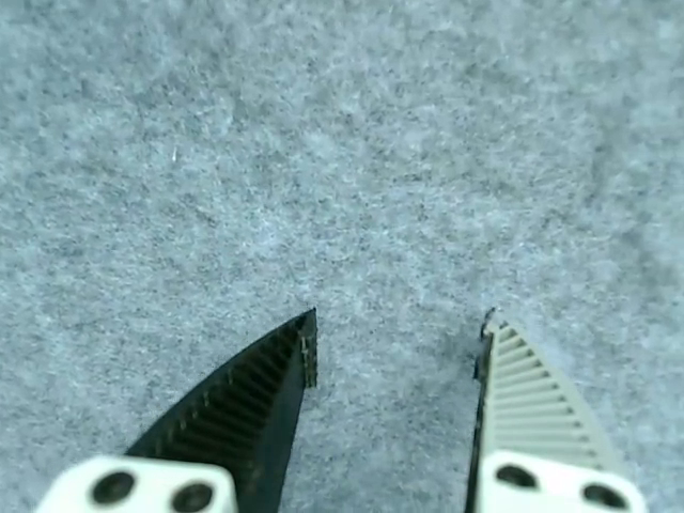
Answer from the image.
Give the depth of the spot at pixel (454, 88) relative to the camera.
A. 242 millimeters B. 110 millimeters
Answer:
B. 110 millimeters
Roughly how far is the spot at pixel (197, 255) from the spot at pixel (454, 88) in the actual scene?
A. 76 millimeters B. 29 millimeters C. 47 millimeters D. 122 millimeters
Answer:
A. 76 millimeters
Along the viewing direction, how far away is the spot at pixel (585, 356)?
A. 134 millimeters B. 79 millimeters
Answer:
A. 134 millimeters
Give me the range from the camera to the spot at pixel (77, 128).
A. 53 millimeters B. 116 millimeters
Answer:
B. 116 millimeters
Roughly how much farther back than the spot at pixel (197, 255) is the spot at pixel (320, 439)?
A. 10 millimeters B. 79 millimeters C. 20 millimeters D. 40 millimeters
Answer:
C. 20 millimeters
